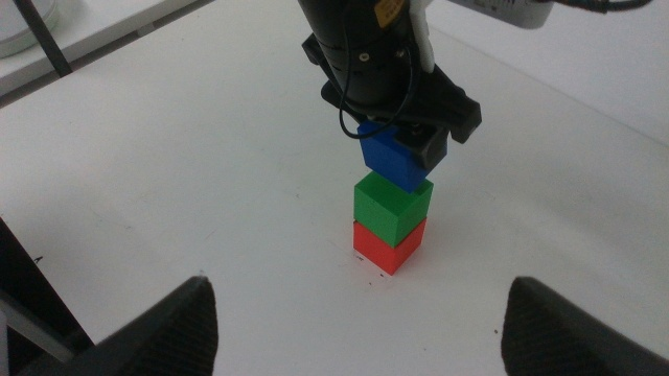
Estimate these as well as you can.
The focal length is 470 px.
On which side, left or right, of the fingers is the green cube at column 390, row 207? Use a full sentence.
To line up with the green cube at column 390, row 207, the gripper must shift right.
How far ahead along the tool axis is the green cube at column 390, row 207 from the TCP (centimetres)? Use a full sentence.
Depth-wise, along the approach, the green cube at column 390, row 207 lies in front of the fingers by 26.7 cm.
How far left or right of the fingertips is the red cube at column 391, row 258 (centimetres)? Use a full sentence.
The side offset from the fingertips to the red cube at column 391, row 258 works out to 4.9 cm to the right.
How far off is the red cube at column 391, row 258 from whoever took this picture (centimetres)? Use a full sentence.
The red cube at column 391, row 258 is at a depth of 45.1 cm.
